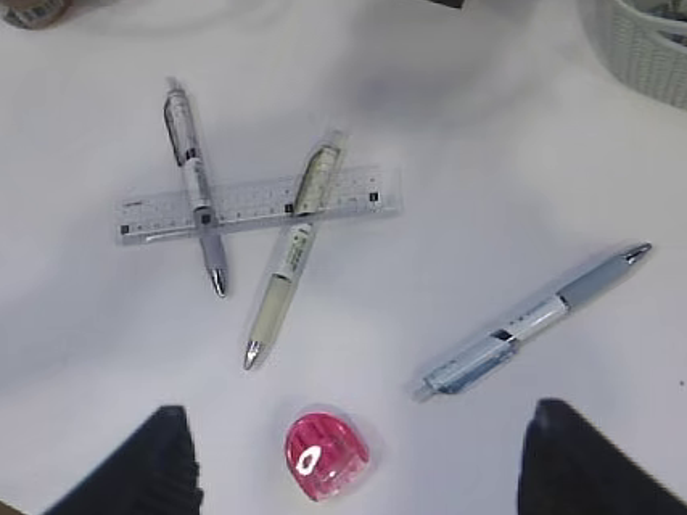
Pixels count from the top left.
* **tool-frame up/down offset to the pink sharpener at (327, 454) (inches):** 7.3 down
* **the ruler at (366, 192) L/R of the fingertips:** right
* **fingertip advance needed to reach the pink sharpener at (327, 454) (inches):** 9.0
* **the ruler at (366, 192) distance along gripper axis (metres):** 0.330
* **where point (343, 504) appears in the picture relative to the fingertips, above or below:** below
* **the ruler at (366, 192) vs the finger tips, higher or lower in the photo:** higher
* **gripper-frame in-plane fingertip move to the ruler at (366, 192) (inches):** 0.5 right; 3.2 down
